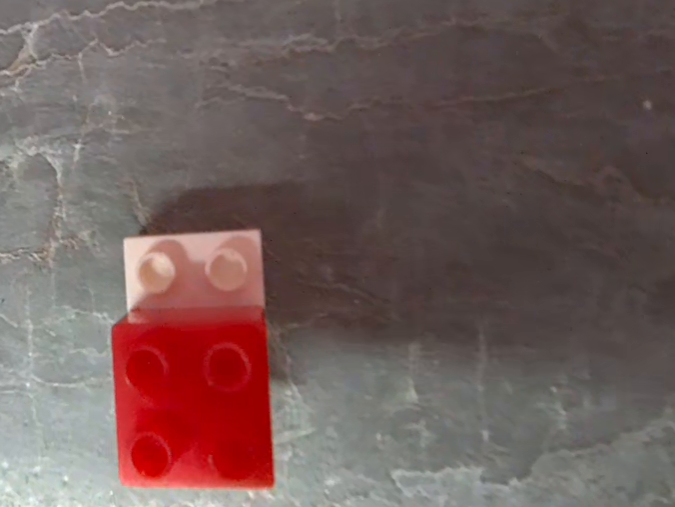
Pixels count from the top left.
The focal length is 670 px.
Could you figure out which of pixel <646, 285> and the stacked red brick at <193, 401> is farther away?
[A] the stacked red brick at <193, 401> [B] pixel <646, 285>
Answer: B
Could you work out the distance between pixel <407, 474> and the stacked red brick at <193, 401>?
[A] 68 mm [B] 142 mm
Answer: A
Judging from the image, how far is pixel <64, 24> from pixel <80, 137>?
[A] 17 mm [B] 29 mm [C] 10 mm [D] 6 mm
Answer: B
